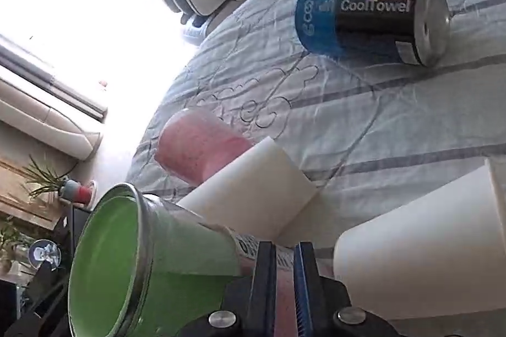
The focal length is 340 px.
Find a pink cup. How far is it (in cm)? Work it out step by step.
Pixel: (195, 145)
Edge pixels: (179, 178), (219, 119)
Size in pixels = √((219 - 179)² + (178 - 119)²) = 71 px
Physical size ≈ 6.0 cm
Depth = focal length × physical size / size in pixels = 340 × 6.0 / 71 = 28.7 cm
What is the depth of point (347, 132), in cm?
25.0
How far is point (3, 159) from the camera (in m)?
1.778
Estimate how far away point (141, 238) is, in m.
0.098
